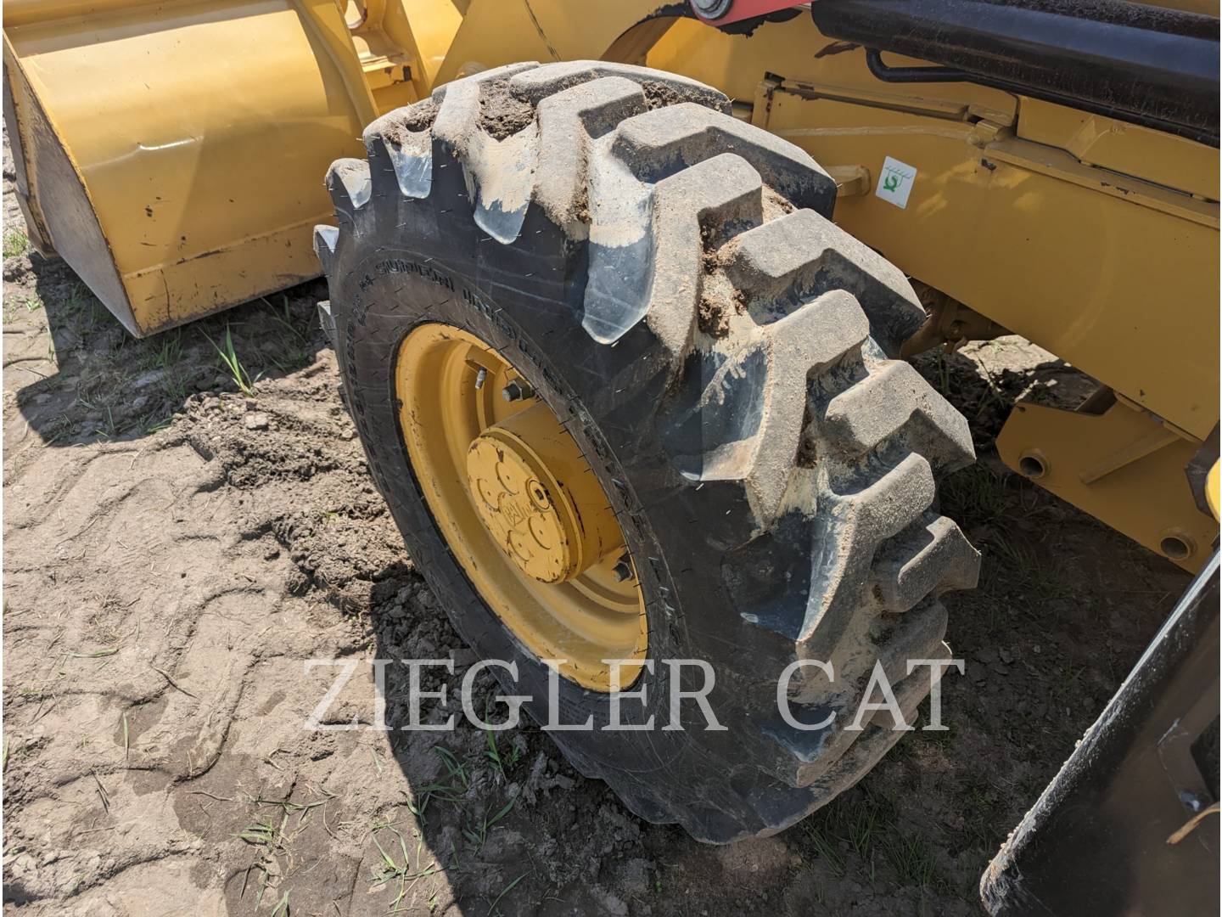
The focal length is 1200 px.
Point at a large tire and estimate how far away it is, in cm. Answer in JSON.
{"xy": [671, 405], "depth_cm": 129.3}
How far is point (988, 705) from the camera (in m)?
1.93
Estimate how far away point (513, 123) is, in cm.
148.0
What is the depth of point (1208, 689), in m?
1.09
